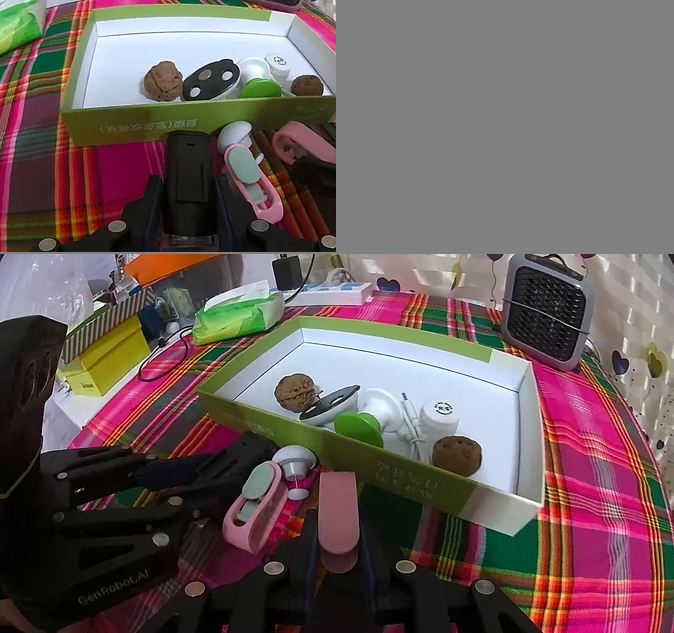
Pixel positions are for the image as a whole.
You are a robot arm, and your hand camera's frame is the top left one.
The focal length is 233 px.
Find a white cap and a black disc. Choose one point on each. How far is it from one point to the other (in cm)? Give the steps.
White cap: at (277, 65), depth ~ 19.5 cm
Black disc: at (212, 84), depth ~ 16.7 cm
Offset in the image plane ~ 6.8 cm
Depth offset = 19.5 - 16.7 = 2.8 cm
Total distance = sqrt(offset in the image plane**2 + depth offset**2) = sqrt(6.8**2 + 2.8**2) = 7.4 cm
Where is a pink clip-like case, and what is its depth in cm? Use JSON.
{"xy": [304, 145], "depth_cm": 12.8}
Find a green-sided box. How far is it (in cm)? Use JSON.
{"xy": [148, 125], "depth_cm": 13.9}
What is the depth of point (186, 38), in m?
0.242
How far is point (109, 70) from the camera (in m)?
0.197
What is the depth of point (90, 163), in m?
0.138
